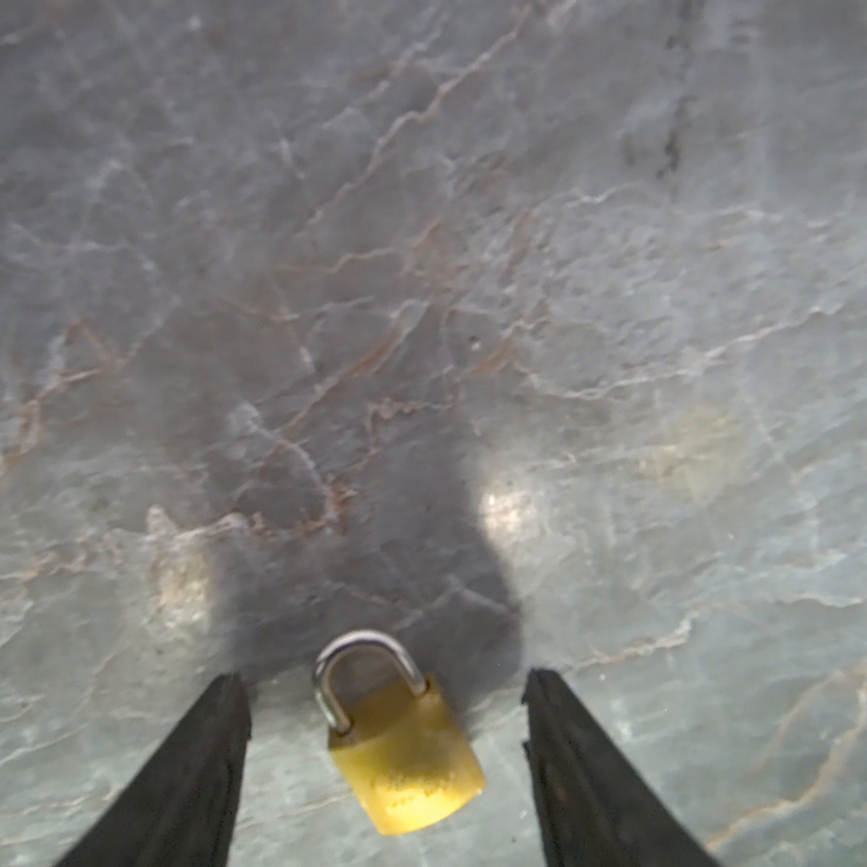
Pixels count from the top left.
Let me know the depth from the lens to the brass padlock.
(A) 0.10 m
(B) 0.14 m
A

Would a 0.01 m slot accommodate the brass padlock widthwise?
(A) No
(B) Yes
A

